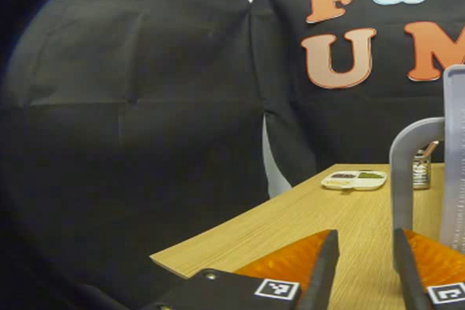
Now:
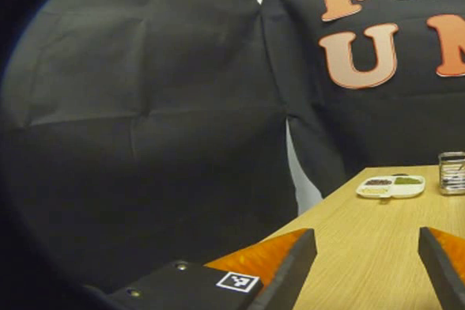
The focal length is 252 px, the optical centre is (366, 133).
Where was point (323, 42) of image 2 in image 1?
[304, 43]
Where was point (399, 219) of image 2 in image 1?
[356, 207]
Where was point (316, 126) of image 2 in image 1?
[292, 123]
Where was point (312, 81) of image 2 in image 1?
[292, 79]
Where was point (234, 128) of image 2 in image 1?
[214, 120]
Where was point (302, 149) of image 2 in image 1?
[276, 143]
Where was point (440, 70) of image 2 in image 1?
[411, 74]
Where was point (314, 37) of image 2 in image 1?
[297, 38]
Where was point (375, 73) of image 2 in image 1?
[350, 74]
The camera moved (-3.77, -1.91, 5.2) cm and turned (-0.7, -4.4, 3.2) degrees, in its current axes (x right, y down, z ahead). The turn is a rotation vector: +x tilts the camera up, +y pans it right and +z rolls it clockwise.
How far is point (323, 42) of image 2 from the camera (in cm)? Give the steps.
In image 1: (304, 43)
Lens distortion: too large to triangulate
Estimated depth ~ 104.0 cm
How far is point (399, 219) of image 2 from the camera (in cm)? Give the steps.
In image 1: (356, 207)
Lens distortion: too large to triangulate
Estimated depth ~ 46.3 cm
